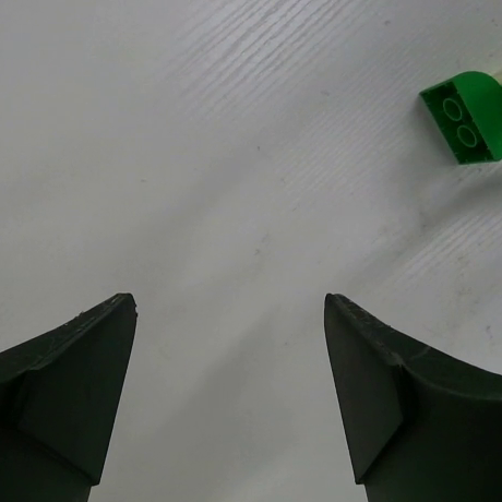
**Moving the small dark green lego seen at (481,128) the least distance sideways to touch a side border, which border, right or left, would it touch?
(a) left (b) right**
(b) right

**If the gripper was sweeping rightward in the camera view to line up with the small dark green lego seen at (481,128) and stopped now, which describes its error, overshot or stopped short?
(a) overshot (b) stopped short**
(b) stopped short

